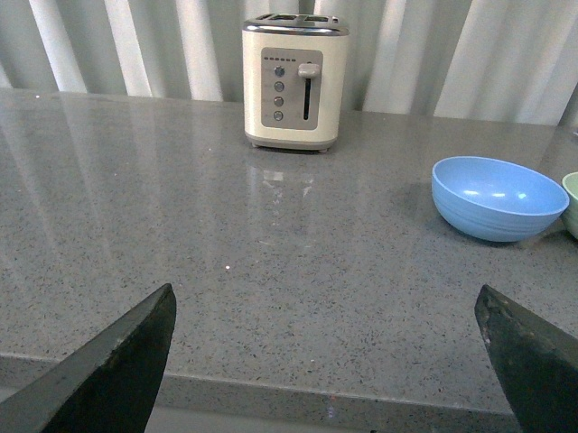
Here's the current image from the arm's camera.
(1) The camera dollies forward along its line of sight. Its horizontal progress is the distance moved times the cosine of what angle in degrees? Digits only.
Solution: 32
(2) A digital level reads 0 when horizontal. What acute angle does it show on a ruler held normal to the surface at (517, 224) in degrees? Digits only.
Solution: 14
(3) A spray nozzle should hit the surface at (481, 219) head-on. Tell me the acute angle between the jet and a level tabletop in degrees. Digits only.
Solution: 14
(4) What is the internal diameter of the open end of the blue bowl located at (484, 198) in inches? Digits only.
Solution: 5.0
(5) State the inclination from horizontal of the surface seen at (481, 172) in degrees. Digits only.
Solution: 72
